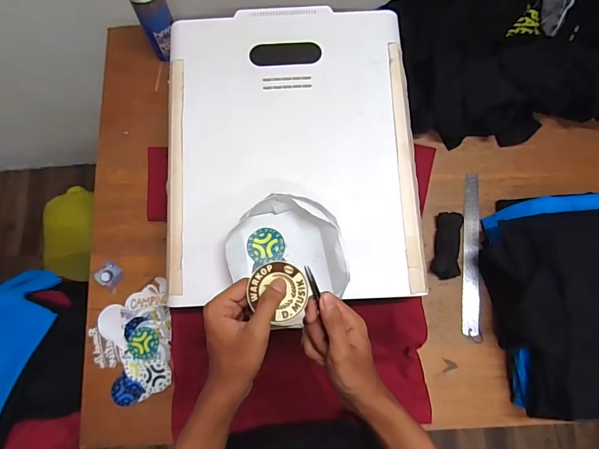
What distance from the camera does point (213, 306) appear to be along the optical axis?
39.3 cm

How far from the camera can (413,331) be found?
0.65 m

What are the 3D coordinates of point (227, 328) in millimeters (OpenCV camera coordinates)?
(-74, 107, 376)

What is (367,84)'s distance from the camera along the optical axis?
642mm

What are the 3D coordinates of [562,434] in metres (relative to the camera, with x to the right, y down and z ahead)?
(0.968, 0.774, 1.368)

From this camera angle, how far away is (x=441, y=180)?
2.582ft

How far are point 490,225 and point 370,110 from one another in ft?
1.12

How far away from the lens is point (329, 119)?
624 mm

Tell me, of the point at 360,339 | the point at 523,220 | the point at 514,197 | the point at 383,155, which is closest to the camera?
the point at 360,339

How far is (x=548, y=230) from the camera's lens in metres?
0.68

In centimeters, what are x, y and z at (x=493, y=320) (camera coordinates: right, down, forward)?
(36.7, 18.3, 71.3)

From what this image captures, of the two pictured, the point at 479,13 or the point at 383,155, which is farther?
the point at 479,13

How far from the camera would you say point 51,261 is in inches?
55.41

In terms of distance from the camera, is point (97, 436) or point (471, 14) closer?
point (97, 436)

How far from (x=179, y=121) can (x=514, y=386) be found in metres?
0.75

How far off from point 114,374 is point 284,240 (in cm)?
41.5

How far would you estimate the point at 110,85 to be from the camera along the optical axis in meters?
0.82

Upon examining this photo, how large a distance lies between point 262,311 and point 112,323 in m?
0.46

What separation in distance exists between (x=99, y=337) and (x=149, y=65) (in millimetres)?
592

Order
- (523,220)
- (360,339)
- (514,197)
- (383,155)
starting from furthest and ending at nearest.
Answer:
(514,197) → (523,220) → (383,155) → (360,339)

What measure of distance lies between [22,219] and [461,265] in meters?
1.75

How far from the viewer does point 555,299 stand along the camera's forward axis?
61.4 cm
